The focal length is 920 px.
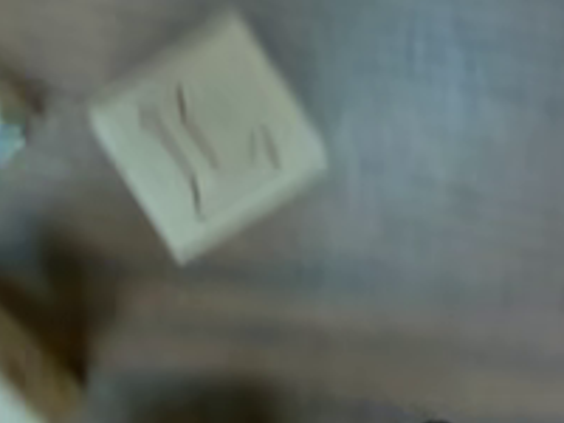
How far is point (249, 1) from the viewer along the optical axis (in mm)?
179

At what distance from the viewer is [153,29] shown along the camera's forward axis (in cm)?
17.8

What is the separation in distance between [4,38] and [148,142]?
0.162 feet

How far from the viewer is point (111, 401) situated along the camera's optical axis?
7.21 inches

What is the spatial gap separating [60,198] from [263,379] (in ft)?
0.175

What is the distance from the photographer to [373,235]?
183 millimetres

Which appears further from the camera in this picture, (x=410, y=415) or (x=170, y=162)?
(x=410, y=415)

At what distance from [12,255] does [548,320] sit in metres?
0.104

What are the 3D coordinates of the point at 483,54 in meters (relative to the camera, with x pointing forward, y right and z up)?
(0.182, 0.037, 0.030)

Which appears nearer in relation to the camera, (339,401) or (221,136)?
(221,136)

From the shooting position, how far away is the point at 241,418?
185 mm

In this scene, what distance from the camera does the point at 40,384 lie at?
0.164 metres

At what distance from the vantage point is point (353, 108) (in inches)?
7.14

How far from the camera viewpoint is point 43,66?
0.178 metres

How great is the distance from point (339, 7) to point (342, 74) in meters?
0.013

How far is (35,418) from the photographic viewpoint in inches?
6.03

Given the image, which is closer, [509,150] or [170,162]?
[170,162]

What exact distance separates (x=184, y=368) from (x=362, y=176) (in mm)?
51

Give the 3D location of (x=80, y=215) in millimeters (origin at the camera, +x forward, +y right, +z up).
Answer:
(180, -40, -1)

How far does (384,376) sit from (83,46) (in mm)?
87

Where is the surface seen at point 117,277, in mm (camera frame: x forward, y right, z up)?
(181, -33, -13)
